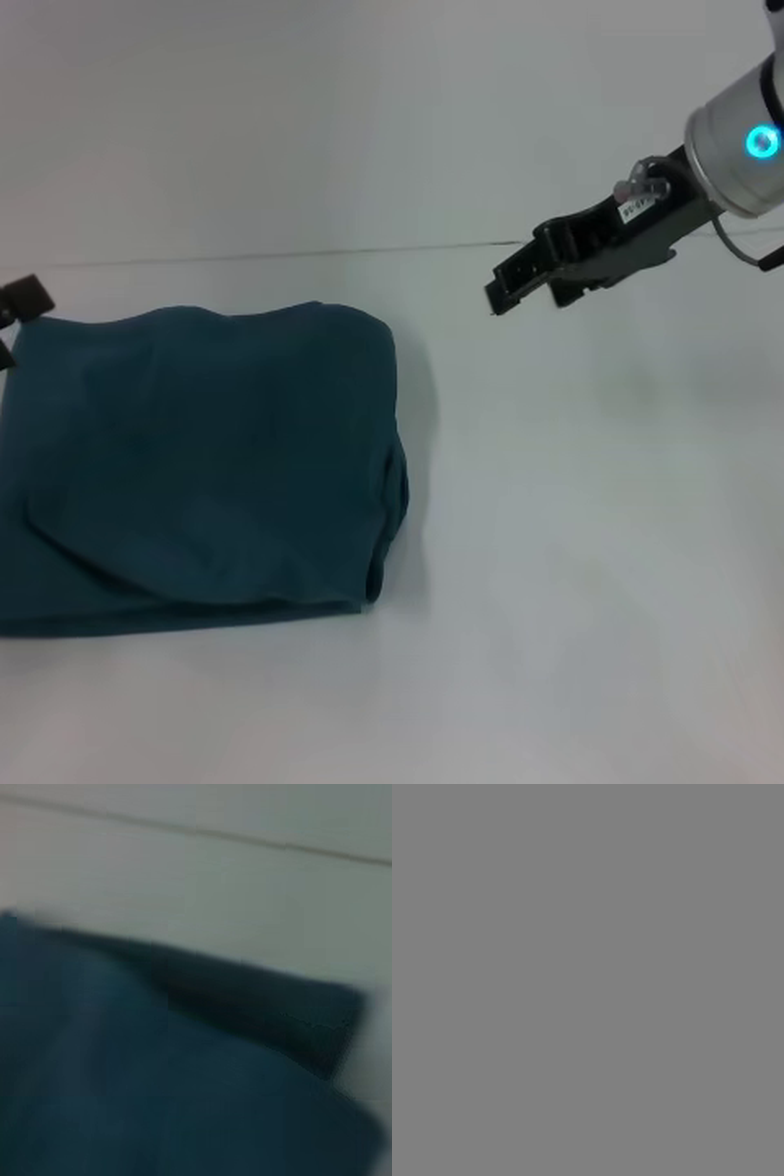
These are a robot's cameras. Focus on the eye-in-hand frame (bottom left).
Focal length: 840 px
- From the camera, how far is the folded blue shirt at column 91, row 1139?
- Depth: 38.3 cm.
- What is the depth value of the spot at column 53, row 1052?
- Approximately 42.0 cm.
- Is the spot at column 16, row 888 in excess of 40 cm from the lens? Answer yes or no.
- Yes.
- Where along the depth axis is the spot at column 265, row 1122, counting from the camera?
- 33.8 cm from the camera.
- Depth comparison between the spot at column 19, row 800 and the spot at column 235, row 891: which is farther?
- The spot at column 19, row 800, by depth.
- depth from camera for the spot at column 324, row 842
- 43.4 cm from the camera.
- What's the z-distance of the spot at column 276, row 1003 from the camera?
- The camera is 38.3 cm from the spot at column 276, row 1003.
